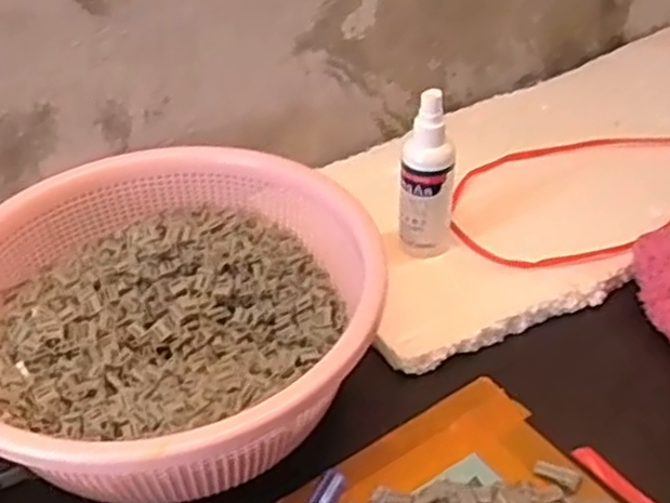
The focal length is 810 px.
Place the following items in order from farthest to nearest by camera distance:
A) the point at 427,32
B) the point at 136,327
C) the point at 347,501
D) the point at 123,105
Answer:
the point at 427,32 → the point at 123,105 → the point at 136,327 → the point at 347,501

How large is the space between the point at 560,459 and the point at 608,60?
410 mm

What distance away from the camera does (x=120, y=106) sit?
578 millimetres

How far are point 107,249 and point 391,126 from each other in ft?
0.958

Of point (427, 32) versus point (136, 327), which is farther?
point (427, 32)

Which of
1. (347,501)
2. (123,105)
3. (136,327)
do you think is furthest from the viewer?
(123,105)

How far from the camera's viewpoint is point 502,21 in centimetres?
73.2

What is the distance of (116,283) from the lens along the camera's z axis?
54.0cm

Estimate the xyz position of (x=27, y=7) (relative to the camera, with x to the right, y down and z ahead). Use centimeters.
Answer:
(-19.7, -15.7, 50.5)

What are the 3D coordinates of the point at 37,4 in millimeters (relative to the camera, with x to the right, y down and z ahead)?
(-191, -159, 507)

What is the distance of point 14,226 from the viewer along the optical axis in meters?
0.532

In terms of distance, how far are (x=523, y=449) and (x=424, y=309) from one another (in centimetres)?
12.0

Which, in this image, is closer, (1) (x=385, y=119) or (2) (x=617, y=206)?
(2) (x=617, y=206)

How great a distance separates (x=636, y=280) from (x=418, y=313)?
15.3cm

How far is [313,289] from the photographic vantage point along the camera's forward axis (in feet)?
1.802

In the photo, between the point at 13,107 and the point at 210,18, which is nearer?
the point at 13,107

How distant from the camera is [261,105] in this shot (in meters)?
0.644

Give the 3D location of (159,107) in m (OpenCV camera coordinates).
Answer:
(-0.131, -0.108, 0.596)

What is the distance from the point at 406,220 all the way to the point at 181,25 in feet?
0.707

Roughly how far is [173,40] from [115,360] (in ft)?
0.774

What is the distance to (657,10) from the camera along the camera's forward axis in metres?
0.809

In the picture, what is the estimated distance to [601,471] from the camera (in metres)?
0.480

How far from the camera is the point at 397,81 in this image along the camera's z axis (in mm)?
713
